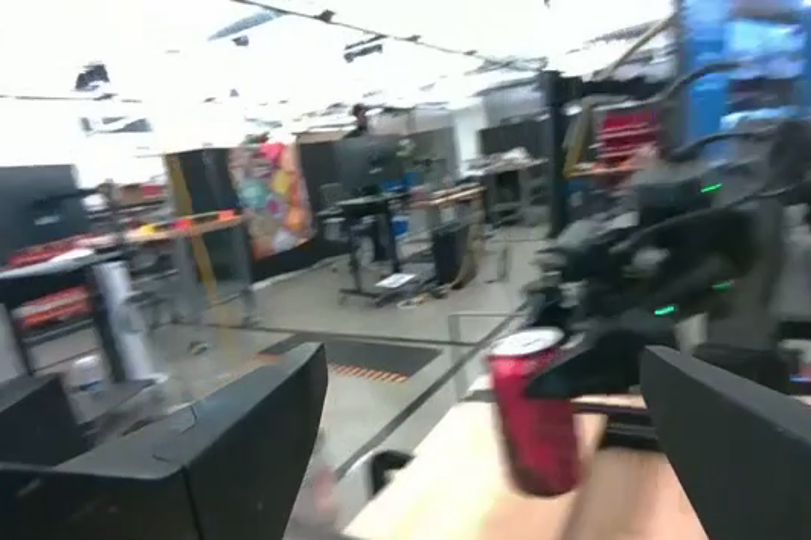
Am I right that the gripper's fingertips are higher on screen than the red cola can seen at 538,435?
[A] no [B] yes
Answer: [B] yes
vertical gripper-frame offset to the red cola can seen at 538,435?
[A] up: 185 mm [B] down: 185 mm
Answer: [B] down: 185 mm
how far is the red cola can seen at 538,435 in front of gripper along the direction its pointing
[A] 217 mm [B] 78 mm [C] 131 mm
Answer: [A] 217 mm
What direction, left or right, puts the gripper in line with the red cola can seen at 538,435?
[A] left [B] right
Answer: [B] right
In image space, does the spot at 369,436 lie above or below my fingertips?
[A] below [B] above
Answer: [A] below
